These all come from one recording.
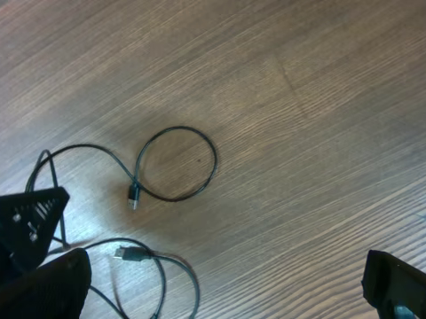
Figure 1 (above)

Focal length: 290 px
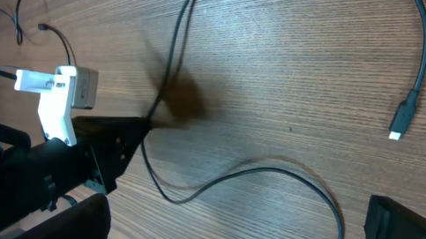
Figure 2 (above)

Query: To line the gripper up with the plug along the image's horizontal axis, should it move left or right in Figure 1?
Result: left
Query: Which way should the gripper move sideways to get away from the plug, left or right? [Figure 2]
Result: left
